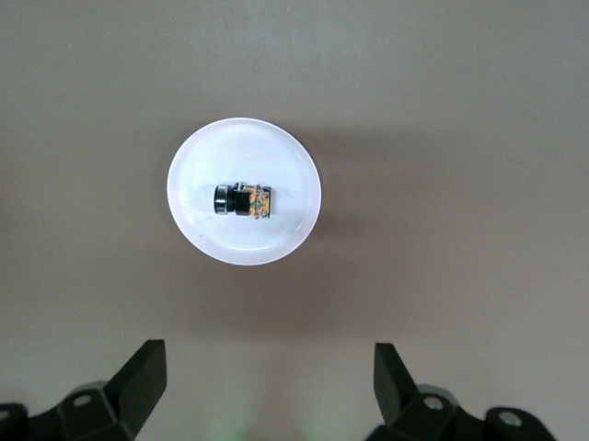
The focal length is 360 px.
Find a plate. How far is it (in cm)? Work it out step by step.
Position in the image: (248, 151)
Endpoints: (167, 191), (320, 191)
Apparent size = 320 - 167 = 153 px
True size ≈ 18.4 cm
Distance = focal length × true size / apparent size = 360 × 18.4 / 153 = 43.3 cm
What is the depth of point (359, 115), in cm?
41.3
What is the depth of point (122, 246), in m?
0.47
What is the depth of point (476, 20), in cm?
37.9
